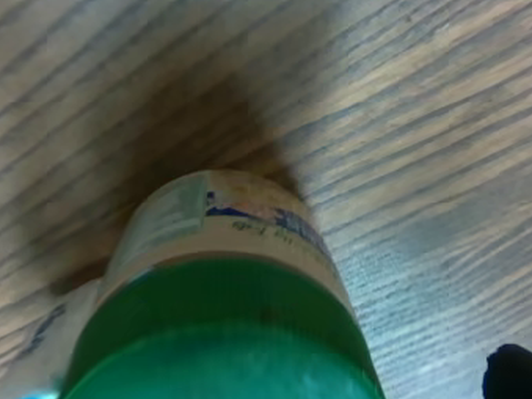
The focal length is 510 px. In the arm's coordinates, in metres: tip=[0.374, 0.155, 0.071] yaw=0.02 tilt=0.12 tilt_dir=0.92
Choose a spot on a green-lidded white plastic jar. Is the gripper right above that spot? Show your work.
Green-lidded white plastic jar: at (222, 377)
Going straight down, the gripper lands at: (242, 369)
Offset right in the picture ≈ -0.004 m
Offset up in the picture ≈ 0.004 m
Picture right, in the arm's axes = (cos(yaw), sin(yaw)) = (cos(0.02), sin(0.02)) = (1.000, 0.020)
Picture up, in the arm's axes = (-sin(yaw), cos(yaw)) = (-0.020, 1.000)
Move = offset right · picture right + offset up · picture up = -0.004 · (1.000, 0.020) + 0.004 · (-0.020, 1.000) = (-0.004, 0.004) m
Goal = tip + move = (0.374, 0.155) + (-0.004, 0.004) = (0.370, 0.159) m
Length of the move = √((-0.004)² + 0.004²) = 0.006 m
Lined up (within 0.02 m)? 0.006 < 0.02, so yes
